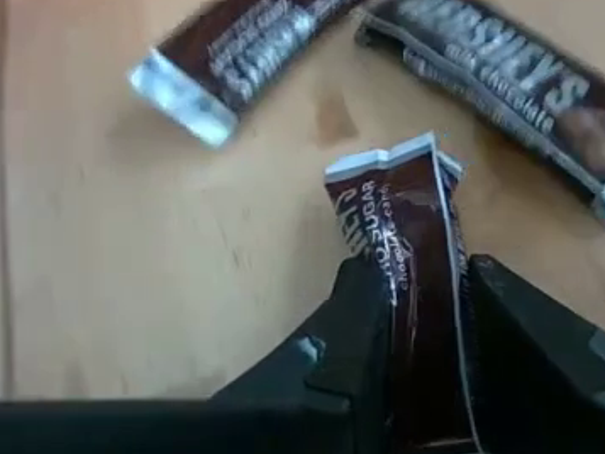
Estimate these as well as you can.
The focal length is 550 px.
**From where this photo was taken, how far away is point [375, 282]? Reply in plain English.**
3.7 in.

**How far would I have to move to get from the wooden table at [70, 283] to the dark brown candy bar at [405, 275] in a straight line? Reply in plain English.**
It comes to 2.9 in.

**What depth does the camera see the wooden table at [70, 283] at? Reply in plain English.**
The camera is 5.1 in from the wooden table at [70, 283].

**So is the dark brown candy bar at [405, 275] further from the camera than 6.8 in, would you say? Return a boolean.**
False

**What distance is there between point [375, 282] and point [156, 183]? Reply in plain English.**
2.7 in or so.

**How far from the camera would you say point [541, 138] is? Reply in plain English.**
4.5 in, roughly.

